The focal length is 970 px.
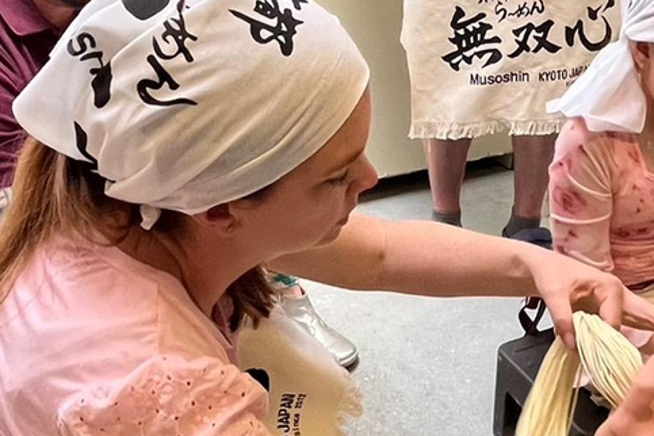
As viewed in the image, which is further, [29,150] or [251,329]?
[251,329]

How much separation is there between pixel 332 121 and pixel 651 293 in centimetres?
93

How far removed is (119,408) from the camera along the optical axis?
789 millimetres

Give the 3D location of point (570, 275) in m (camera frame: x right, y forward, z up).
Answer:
(0.29, 1.14, -0.07)

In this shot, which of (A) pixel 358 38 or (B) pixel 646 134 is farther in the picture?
(A) pixel 358 38

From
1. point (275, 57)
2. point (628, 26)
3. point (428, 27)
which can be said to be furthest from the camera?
point (428, 27)

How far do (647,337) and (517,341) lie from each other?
49 cm

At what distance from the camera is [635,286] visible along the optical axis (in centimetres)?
157

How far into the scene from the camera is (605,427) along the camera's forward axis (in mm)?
854

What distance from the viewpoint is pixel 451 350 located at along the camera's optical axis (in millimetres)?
2104

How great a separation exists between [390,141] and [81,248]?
1.82 metres

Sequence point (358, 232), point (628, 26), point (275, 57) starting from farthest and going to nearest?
point (628, 26) → point (358, 232) → point (275, 57)

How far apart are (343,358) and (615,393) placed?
979mm

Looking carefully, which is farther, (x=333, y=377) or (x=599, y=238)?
(x=599, y=238)

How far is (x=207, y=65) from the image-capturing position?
80cm

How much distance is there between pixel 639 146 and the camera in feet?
4.99

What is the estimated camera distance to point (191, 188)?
834 mm

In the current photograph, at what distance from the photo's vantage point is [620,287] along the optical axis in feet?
3.76

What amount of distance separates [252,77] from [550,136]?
65.1 inches

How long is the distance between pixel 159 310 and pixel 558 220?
856 mm

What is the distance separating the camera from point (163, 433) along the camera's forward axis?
2.60 feet

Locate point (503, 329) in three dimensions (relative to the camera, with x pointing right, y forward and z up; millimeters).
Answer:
(396, 2164, -251)

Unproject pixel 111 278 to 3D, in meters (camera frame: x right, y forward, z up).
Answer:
(-0.19, 0.86, -0.05)
